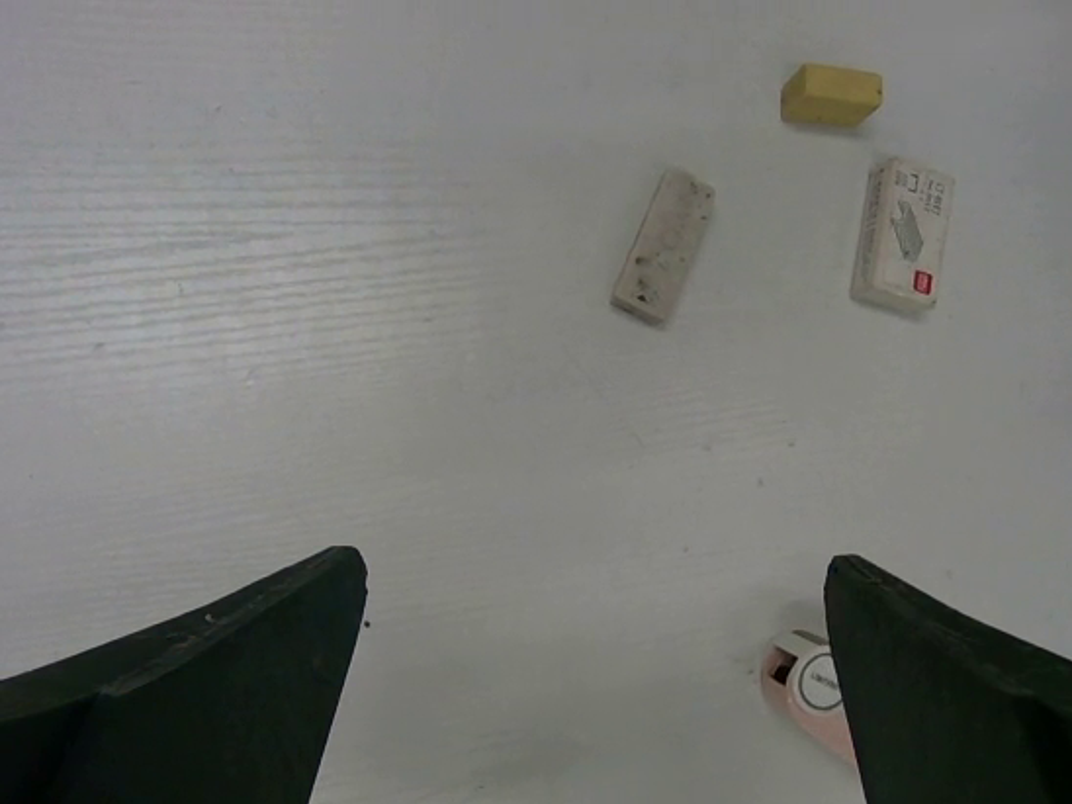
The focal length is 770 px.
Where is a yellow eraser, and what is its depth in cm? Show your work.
Pixel: (832, 92)
Edges: (781, 91), (880, 102)
Apparent size = sqrt((880 - 781)^2 + (102 - 91)^2) = 100 px
Physical size: about 3.7 cm
Distance = focal length * physical size / apparent size = 770 * 3.7 / 100 = 28.5 cm
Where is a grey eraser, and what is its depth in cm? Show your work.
Pixel: (666, 241)
Edges: (637, 315), (696, 177)
Apparent size = sqrt((696 - 637)^2 + (315 - 177)^2) = 150 px
Physical size: about 5.6 cm
Distance = focal length * physical size / apparent size = 770 * 5.6 / 150 = 28.7 cm
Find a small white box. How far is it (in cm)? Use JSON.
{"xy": [904, 237], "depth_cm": 29.4}
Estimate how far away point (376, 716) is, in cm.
25.9
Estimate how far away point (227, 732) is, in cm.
10.0
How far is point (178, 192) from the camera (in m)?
0.24
